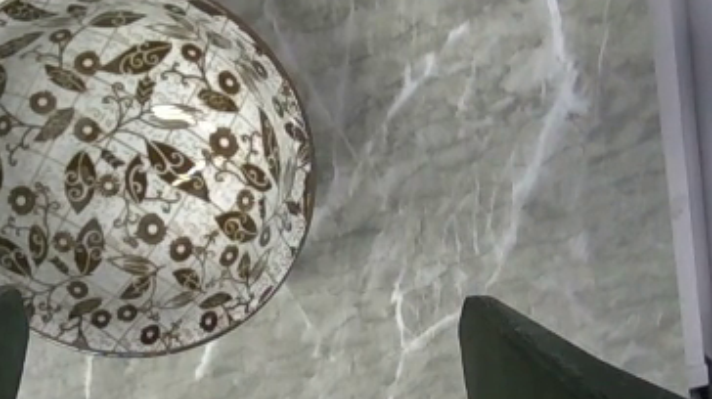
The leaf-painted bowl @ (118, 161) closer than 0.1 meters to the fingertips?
No.
